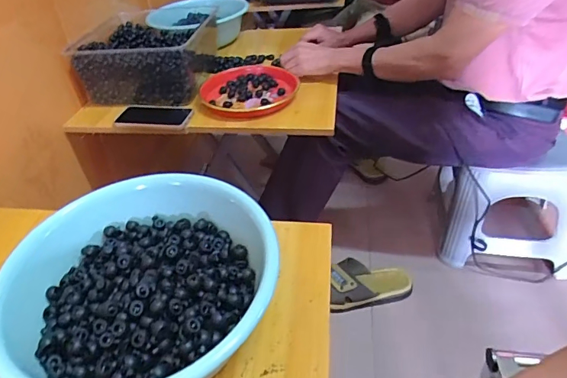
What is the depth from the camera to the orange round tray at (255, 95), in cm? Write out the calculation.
Opposite edges: (199, 96), (299, 86)
True span across the line of sight: about 22.2 cm
Span in pixels = sqrt((299 - 199)^2 + (96 - 86)^2) = 100 px
Focal length: about 430 px
Distance from the camera = focal length * true span / span in pixels = 430 * 22.2 / 100 = 95.5 cm
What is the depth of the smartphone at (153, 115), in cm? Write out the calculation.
Opposite edges: (116, 117), (190, 119)
True span across the line of sight: about 15.6 cm
Span in pixels = sqrt((190 - 116)^2 + (119 - 117)^2) = 74 px
Distance from the camera = focal length * true span / span in pixels = 430 * 15.6 / 74 = 90.6 cm
